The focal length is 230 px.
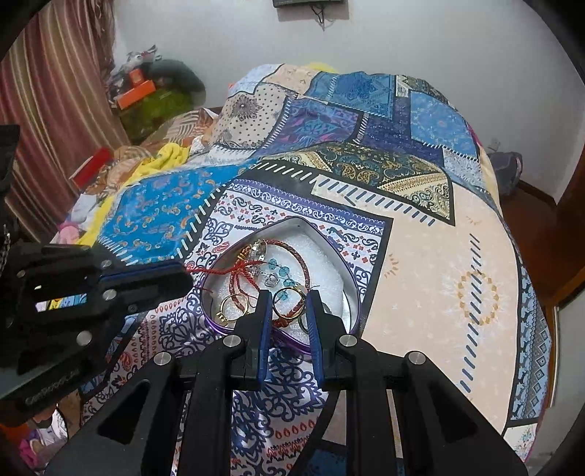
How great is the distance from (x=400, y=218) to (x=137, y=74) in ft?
5.49

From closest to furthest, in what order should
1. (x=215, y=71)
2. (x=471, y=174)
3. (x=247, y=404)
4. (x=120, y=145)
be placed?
(x=247, y=404) < (x=471, y=174) < (x=215, y=71) < (x=120, y=145)

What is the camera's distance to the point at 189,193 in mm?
266

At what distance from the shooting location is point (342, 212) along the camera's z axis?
8.20 inches

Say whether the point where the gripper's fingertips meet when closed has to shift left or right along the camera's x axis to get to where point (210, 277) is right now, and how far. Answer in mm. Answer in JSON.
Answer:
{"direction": "left", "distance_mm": 50}

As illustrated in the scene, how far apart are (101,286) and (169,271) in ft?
0.13

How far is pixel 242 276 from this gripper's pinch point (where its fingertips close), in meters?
0.04

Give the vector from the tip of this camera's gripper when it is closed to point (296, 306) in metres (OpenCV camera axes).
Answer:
(0.006, 0.003, 0.007)

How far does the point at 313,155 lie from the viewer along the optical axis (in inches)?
9.74

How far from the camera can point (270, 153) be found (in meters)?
0.40

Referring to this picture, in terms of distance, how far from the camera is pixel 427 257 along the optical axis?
0.17 meters

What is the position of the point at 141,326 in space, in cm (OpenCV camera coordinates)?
(-12.7, 7.5, 16.0)

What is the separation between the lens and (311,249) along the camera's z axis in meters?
0.16

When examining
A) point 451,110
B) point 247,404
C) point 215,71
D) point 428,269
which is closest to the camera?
point 247,404

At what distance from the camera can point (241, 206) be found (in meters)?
0.22

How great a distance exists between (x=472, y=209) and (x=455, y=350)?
173 millimetres

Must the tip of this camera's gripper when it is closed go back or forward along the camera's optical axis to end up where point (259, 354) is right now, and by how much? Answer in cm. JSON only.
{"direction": "back", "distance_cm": 5.5}

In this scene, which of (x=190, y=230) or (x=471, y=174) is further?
(x=471, y=174)

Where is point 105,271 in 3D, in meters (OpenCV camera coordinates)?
(-0.095, 0.016, 0.091)

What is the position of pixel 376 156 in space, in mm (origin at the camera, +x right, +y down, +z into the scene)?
(113, -105, 248)

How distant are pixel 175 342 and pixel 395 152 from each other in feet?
1.10

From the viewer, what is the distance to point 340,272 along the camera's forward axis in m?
0.15

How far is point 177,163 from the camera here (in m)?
0.57

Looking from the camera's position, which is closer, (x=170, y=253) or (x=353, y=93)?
(x=170, y=253)

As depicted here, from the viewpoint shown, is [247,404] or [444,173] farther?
[444,173]

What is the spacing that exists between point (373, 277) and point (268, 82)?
0.62m

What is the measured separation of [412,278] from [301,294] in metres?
0.10
